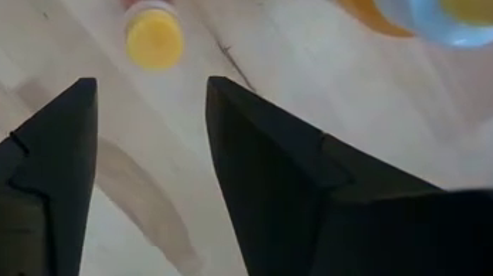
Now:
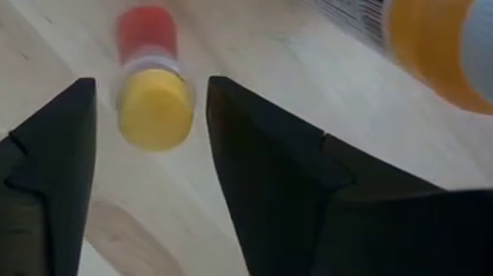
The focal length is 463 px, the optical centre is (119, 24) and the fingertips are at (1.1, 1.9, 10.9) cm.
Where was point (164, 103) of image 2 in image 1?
[162, 34]
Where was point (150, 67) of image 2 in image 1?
[151, 8]
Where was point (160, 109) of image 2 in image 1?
[159, 37]
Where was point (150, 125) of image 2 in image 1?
[150, 49]
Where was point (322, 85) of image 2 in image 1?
[293, 45]
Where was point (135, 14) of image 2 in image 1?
out of view
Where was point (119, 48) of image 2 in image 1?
[124, 6]
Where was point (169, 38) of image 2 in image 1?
out of view
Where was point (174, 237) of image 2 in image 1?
[165, 174]
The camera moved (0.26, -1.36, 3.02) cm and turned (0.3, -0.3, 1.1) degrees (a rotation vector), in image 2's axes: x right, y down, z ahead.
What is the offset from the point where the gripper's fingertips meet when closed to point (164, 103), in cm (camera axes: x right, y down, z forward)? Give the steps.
Match in image 1: (162, 34)
Lens distortion: small
With the camera's turn undone = (162, 34) rotated by (-0.3, 0.3, -1.1) degrees = (165, 36)
Shift in y = 36 − 103 = -67 px
Pixels from centre = 36 − 24 = 12 px
Depth = (focal length × move down − pixels from centre × move ahead) ÷ shift = (463 × (-1.36) − 12 × 3.02) ÷ (-67) = (-629.68 − 36.24) ÷ (-67) = -665.92 ÷ (-67) = 9.9 cm
Right of the camera = (x − centre x) × depth ÷ focal length = (164 − 119) × 9.9 ÷ 463 = 1.0 cm
Down from the camera = (y − centre y) × depth ÷ focal length = (103 − 24) × 9.9 ÷ 463 = 1.7 cm
From the fingertips = (right, down, depth) − fingertips = (1.0, 1.7, 9.9) − (1.1, 1.9, 10.9) = (-0.1, -0.2, -1.0) cm
Is that point where the fingertips would close? yes
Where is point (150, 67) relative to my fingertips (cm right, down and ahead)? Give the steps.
Match in image 1: (151, 8)
Lens distortion: small
With the camera's turn undone = (151, 8) rotated by (-0.3, 0.3, -1.1) degrees = (153, 10)
Shift in y = 10 − 67 = -57 px
Pixels from centre = 10 − 24 = -14 px
Depth = (focal length × move down − pixels from centre × move ahead) ÷ shift = (463 × (-1.36) − (-14) × 3.02) ÷ (-57) = (-629.68 − (-42.28)) ÷ (-57) = -587.4 ÷ (-57) = 10.3 cm
Right of the camera = (x − centre x) × depth ÷ focal length = (150 − 119) × 10.3 ÷ 463 = 0.7 cm
Down from the camera = (y − centre y) × depth ÷ focal length = (67 − 24) × 10.3 ÷ 463 = 1.0 cm
From the fingertips = (right, down, depth) − fingertips = (0.7, 1.0, 10.3) − (1.1, 1.9, 10.9) = (-0.4, -0.9, -0.6) cm
Is that point where the fingertips would close? maybe
